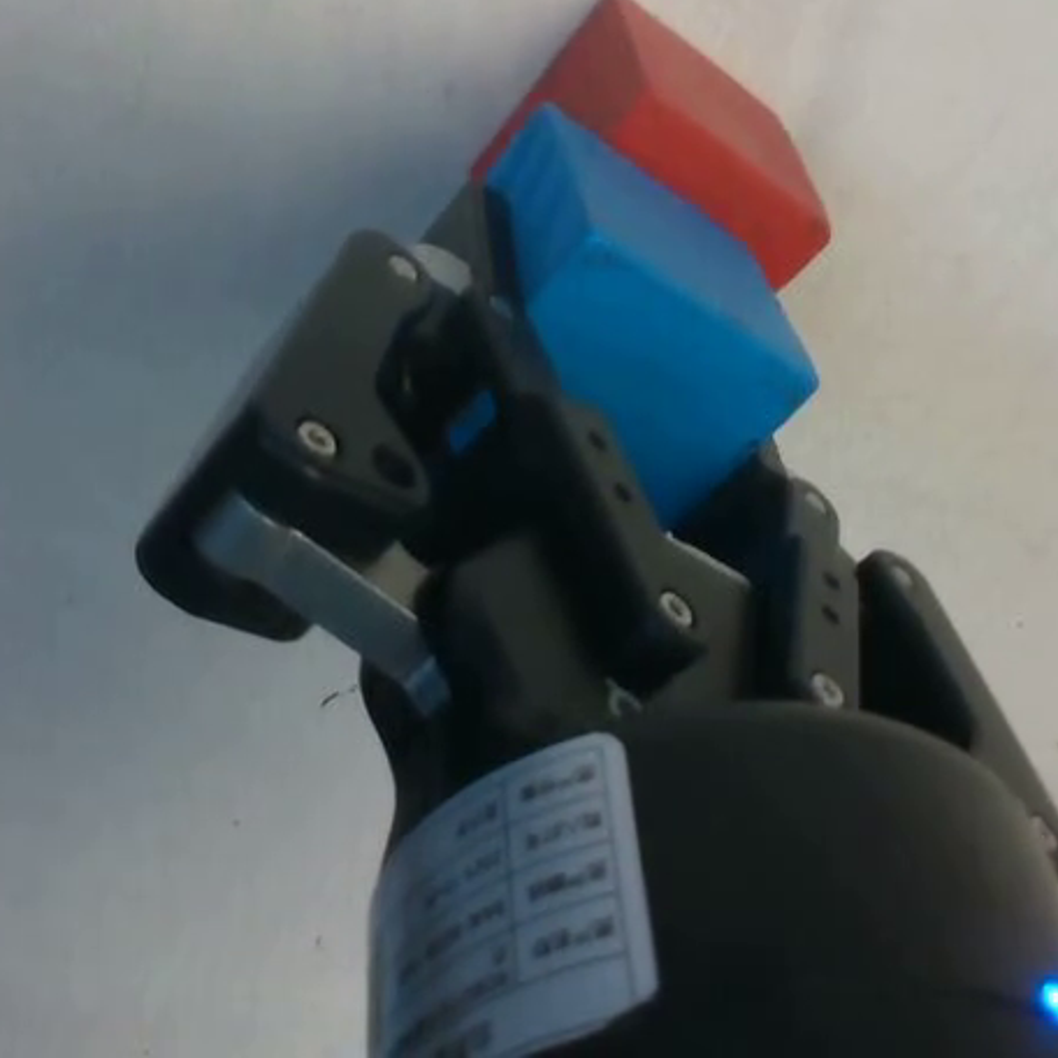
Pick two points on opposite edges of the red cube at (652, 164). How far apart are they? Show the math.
True size ≈ 6.7 cm
Opposite edges: (541, 79), (794, 272)
Apparent size = √((794 − 541)² + (272 − 79)²) = 318 px
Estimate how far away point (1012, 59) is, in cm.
30.0
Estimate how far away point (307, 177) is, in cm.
31.4
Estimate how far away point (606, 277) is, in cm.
21.1
